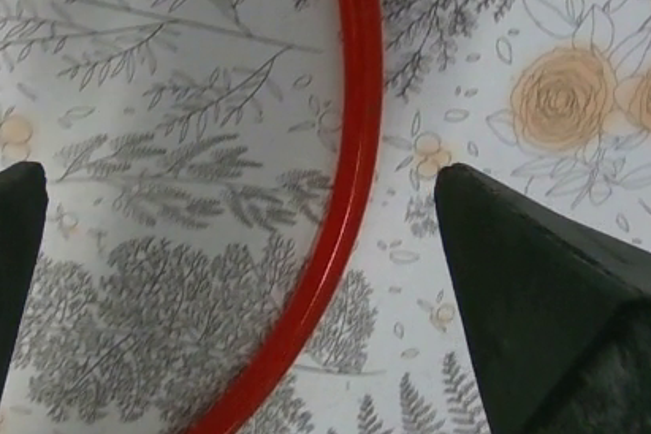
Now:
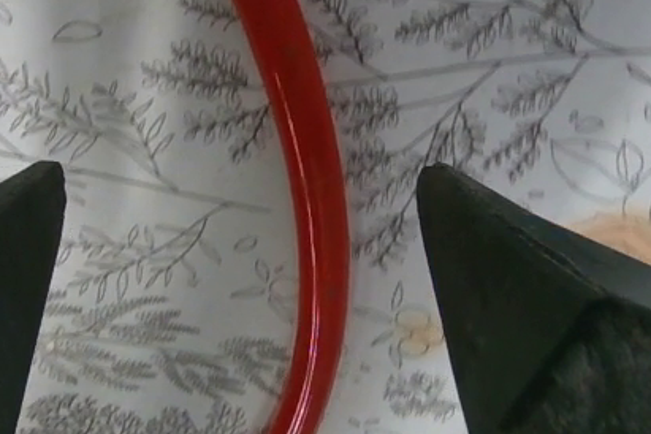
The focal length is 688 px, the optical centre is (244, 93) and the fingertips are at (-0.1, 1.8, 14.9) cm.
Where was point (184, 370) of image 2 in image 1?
[247, 204]
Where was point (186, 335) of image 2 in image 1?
[250, 169]
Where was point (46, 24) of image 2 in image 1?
out of view
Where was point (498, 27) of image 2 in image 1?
out of view
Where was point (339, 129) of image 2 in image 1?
out of view
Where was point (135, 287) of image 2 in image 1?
[212, 126]
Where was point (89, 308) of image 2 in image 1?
[172, 148]
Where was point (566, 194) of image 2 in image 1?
[534, 31]
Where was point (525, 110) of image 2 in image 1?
out of view
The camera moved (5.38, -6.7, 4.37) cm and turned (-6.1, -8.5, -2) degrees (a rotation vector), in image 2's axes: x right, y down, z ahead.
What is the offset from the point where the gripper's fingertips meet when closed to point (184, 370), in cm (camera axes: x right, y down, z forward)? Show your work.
In image 1: (247, 204)
Lens distortion: small
With the camera's turn undone = (247, 204) rotated by (6.1, 8.5, 2) degrees = (347, 132)
Parallax in y = 132 − 370 = -238 px
Pixels from centre = 132 − 93 = 39 px
Depth = (focal length × move down − pixels from centre × move ahead) / parallax = (688 × (-6.7) − 39 × 4.37) / (-238) = (-4609.6 − 170.43) / (-238) = -4780.03 / (-238) = 20.1 cm
Right of the camera = (x − centre x) × depth / focal length = (184 − 244) × 20.1 / 688 = -1.8 cm
Down from the camera = (y − centre y) × depth / focal length = (370 − 93) × 20.1 / 688 = 8.1 cm
Offset = (right, down, depth) − fingertips = (-1.8, 8.1, 20.1) − (-0.1, 1.8, 14.9) = (-1.7, 6.3, 5.2) cm
Would the fingertips close on that exact spot? no
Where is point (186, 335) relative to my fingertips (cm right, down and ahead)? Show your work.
In image 1: (250, 169)
Lens distortion: small
With the camera's turn undone = (250, 169) rotated by (6.1, 8.5, 2) degrees = (351, 98)
Parallax in y = 98 − 335 = -237 px
Pixels from centre = 98 − 93 = 5 px
Depth = (focal length × move down − pixels from centre × move ahead) / parallax = (688 × (-6.7) − 5 × 4.37) / (-237) = (-4609.6 − 21.85) / (-237) = -4631.45 / (-237) = 19.5 cm
Right of the camera = (x − centre x) × depth / focal length = (186 − 244) × 19.5 / 688 = -1.6 cm
Down from the camera = (y − centre y) × depth / focal length = (335 − 93) × 19.5 / 688 = 6.9 cm
Offset = (right, down, depth) − fingertips = (-1.6, 6.9, 19.5) − (-0.1, 1.8, 14.9) = (-1.5, 5.1, 4.6) cm
Would the fingertips close on that exact spot? no
